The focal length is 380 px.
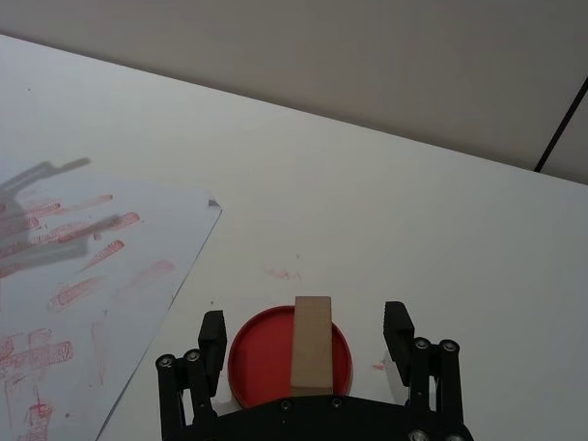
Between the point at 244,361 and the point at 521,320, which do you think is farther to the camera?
the point at 521,320

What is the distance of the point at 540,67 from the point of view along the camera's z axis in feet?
0.96

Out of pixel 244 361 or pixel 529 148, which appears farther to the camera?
pixel 529 148

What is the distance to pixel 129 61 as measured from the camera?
44.4cm

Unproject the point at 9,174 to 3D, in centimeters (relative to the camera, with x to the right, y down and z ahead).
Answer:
(-23.2, -3.8, 30.8)

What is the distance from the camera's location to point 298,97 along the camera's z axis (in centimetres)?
39.7

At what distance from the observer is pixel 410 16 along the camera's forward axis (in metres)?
0.31

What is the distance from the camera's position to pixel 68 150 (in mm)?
324

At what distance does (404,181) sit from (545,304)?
12.9 cm

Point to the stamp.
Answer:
(312, 344)

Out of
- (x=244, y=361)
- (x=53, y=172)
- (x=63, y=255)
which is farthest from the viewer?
(x=53, y=172)

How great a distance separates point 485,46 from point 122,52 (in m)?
0.38

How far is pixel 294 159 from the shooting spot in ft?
1.04

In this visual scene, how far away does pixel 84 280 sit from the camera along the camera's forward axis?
0.820 ft

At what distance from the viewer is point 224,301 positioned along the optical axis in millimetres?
242

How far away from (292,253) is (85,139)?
21.5 cm

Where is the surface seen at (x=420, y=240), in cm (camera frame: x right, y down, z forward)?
(9.0, 1.5, 27.0)

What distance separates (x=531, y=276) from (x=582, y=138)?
0.478 ft
